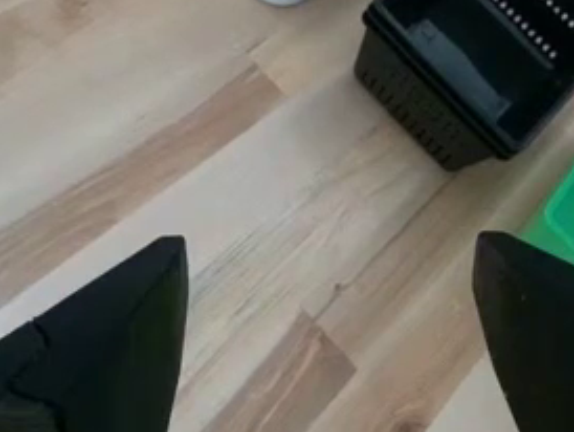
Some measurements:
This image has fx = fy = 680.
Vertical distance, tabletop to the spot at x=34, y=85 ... 0.0 inches
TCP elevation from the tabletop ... 8.7 inches
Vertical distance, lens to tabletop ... 12.4 inches
